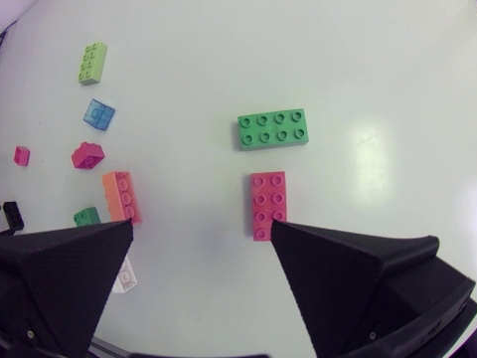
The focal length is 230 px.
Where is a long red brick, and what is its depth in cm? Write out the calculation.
Location: (268, 203)
Edges: (267, 172), (269, 240)
Span in the image = √((269 - 267)² + (240 - 172)²) = 68 px
Physical span ≈ 6.2 cm
Distance = focal length · physical span / span in the image = 230 · 6.2 / 68 = 21.0 cm
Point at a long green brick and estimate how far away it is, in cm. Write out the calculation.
Location: (273, 129)
Edges: (270, 111), (274, 146)
Span in the image = √((274 - 270)² + (146 - 111)²) = 35 px
Physical span ≈ 3.2 cm
Distance = focal length · physical span / span in the image = 230 · 3.2 / 35 = 21.0 cm
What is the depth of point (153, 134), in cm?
25.4
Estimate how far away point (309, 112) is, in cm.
20.4
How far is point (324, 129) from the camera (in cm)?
19.9
